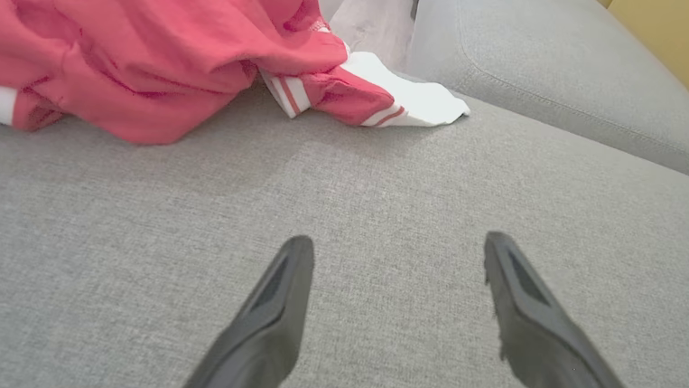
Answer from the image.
(1) Which has the larger distance to the camera, the surface at (652, 226) or the surface at (195, 119)?
Solution: the surface at (652, 226)
(2) Could you estimate how far the surface at (200, 277) is from the camera?
Solution: 198 millimeters
(3) Estimate depth: the surface at (400, 49).
Solution: 1525 millimeters
(4) how much deeper in the frame is the surface at (585, 194) than the surface at (337, 375)
Solution: 145 millimeters
(5) How far off is the surface at (294, 32) from whoever took this picture?
Solution: 341 millimeters
(6) The surface at (337, 375) is how far from the surface at (195, 119)?
Solution: 157 millimeters
(7) How far does the surface at (585, 194) sit from the surface at (294, 32)?
Solution: 254 millimeters
